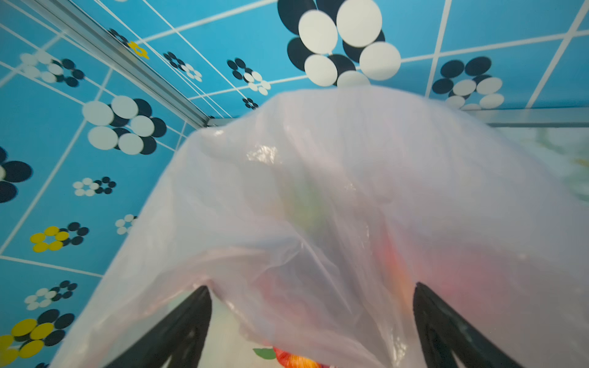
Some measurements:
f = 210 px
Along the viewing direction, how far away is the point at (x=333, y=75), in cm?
about 32.6 cm
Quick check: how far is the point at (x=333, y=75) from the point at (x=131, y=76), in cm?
about 46.7 cm
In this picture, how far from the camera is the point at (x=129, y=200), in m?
about 0.495 m
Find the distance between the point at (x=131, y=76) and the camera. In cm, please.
about 46.3 cm
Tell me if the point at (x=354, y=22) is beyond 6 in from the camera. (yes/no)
yes
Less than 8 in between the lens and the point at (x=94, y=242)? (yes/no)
no
